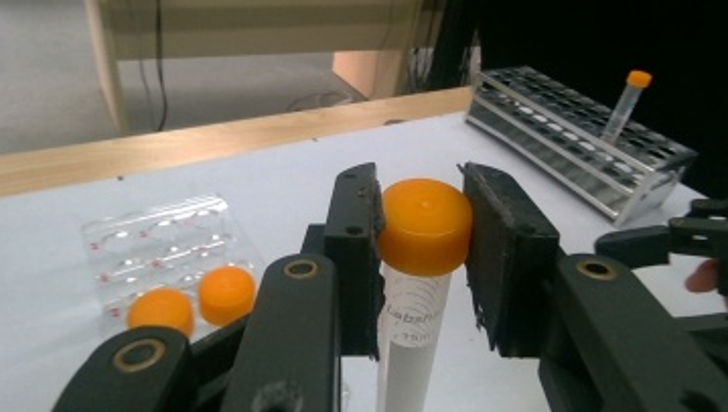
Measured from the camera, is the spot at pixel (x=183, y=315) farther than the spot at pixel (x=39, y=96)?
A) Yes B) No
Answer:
B
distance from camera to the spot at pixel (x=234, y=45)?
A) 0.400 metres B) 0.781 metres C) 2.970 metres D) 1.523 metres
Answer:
D
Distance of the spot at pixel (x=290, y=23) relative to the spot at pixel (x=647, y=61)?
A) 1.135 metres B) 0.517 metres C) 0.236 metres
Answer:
A
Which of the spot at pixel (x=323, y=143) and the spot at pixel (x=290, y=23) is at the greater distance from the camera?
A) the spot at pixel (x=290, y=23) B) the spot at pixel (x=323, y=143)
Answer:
A
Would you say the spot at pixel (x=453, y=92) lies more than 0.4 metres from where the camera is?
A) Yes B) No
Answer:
A
